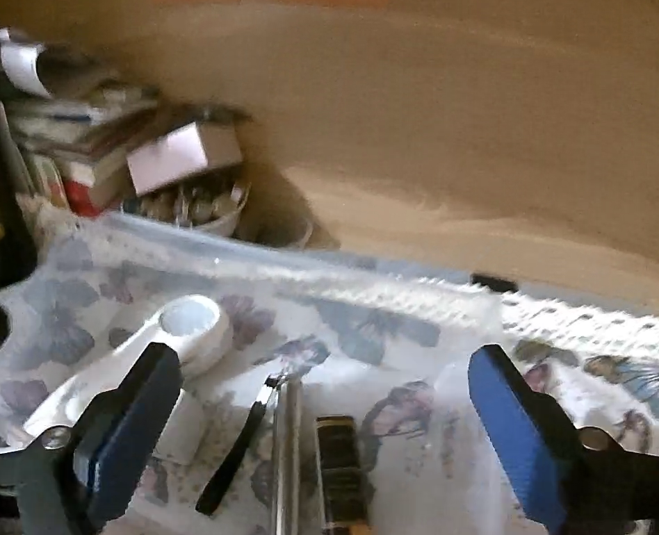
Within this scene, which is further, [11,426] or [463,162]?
[463,162]

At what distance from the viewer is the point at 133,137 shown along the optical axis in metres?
0.31

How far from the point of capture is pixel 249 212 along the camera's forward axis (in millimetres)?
394

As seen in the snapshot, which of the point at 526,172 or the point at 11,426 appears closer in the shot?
the point at 11,426

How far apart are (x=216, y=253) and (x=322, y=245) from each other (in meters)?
0.16

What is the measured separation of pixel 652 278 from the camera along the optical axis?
13.18 inches

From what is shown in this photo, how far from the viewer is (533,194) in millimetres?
328

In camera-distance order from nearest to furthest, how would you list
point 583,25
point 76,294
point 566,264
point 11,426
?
point 11,426
point 583,25
point 76,294
point 566,264

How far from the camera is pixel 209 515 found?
186mm

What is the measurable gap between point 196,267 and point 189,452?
0.15 m

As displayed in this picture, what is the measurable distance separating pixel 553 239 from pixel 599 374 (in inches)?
5.17

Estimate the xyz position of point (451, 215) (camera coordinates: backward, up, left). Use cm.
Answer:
(-36.0, 4.4, -10.6)

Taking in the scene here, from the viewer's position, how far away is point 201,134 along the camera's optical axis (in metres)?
0.30

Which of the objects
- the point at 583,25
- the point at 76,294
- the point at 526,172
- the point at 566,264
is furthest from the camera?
the point at 566,264

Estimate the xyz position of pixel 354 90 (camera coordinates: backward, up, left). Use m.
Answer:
(-0.316, 0.138, -0.020)

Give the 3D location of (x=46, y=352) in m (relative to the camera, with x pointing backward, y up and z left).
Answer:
(-0.248, -0.062, 0.195)

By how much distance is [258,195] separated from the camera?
392 mm

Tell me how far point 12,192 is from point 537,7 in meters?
0.44

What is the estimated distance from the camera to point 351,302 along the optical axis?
316 mm

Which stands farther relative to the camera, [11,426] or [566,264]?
[566,264]

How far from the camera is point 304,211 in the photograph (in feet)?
1.29

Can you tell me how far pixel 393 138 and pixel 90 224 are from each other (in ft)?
0.84

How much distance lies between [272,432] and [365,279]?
0.439ft
